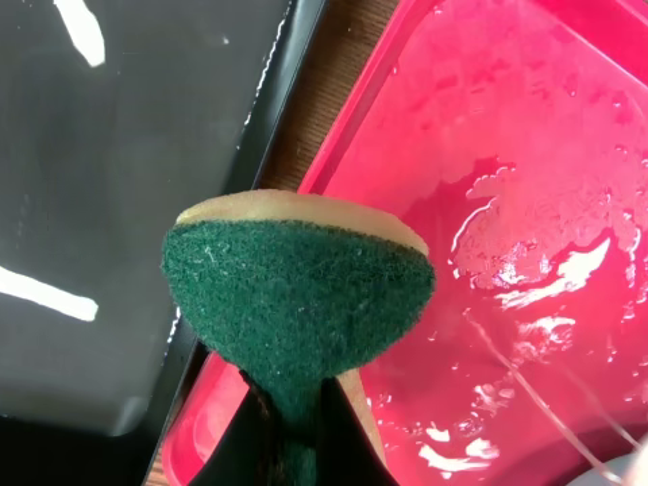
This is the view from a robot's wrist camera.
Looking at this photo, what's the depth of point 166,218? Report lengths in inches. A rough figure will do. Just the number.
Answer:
7
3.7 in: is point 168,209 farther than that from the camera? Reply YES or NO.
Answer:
YES
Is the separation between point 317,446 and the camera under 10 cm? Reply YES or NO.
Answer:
YES
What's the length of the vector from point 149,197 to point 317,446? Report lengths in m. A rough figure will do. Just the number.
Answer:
0.14
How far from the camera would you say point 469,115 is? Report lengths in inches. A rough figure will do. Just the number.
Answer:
7
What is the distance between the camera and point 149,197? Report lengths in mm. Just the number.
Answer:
178
